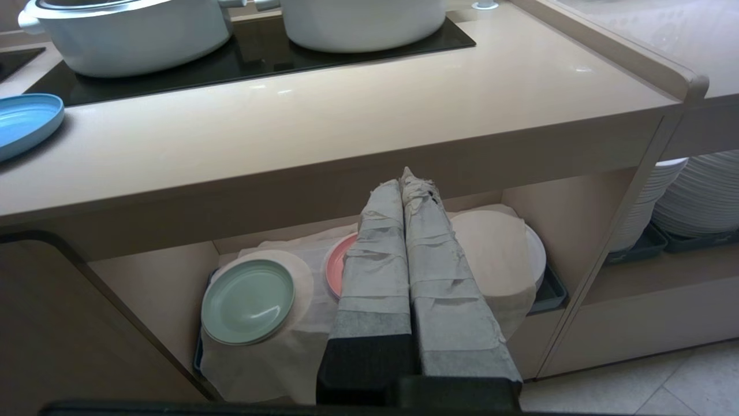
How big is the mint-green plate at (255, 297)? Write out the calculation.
True size ≈ 18.9 cm
Edge pixels: (204, 327), (291, 278)
Size in pixels = √((291 − 204)² + (327 − 278)²) = 100 px
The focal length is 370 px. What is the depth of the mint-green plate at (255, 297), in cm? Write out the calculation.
Depth = focal length × true size ÷ size in pixels = 370 × 18.9 ÷ 100 = 69.9 cm
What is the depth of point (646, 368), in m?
1.070
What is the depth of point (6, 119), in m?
0.552
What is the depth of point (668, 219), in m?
0.874
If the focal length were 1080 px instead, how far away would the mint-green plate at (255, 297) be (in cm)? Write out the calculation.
Depth = focal length × true size ÷ size in pixels = 1080 × 18.9 ÷ 100 = 204.1 cm
